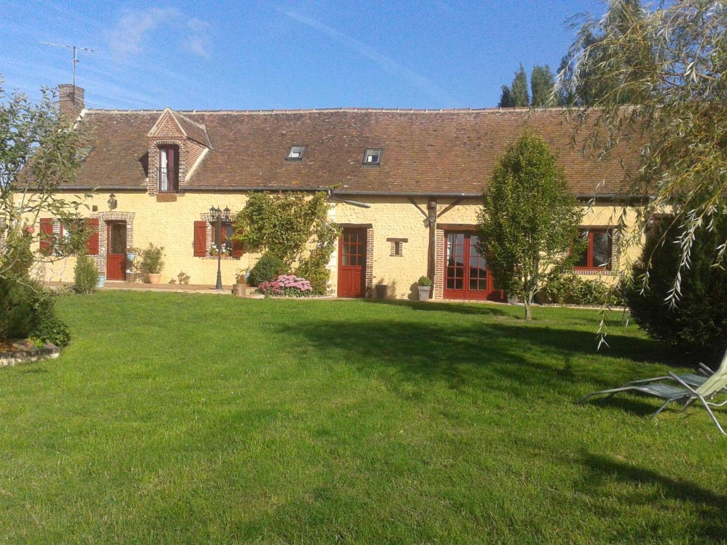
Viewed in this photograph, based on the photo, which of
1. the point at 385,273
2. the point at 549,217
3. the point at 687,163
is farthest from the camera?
the point at 385,273

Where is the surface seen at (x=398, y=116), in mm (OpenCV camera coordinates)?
(1133, -4988, 20062)

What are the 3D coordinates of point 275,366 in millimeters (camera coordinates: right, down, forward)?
(-1009, 1078, 7180)

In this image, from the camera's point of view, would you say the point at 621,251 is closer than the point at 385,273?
Yes

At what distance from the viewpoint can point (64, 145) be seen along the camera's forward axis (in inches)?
251

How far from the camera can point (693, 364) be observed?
761 cm

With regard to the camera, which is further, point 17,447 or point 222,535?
point 17,447

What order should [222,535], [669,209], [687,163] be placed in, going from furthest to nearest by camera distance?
[669,209] > [687,163] > [222,535]

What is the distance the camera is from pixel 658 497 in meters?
3.59

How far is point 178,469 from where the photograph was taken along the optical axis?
13.1ft

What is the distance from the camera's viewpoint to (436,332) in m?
10.3

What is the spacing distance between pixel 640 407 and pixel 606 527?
262cm

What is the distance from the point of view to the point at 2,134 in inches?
238

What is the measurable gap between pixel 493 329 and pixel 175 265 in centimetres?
1148

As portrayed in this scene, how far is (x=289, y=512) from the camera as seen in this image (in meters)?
3.40

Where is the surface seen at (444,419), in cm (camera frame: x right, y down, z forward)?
(66, 121, 513)

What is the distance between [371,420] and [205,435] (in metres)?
1.31

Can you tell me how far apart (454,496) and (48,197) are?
16.2 feet

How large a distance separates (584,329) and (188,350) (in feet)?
22.1

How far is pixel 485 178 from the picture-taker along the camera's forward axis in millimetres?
17125

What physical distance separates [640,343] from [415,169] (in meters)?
9.99

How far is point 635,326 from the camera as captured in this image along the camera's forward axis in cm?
1155

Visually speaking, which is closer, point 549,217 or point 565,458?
point 565,458
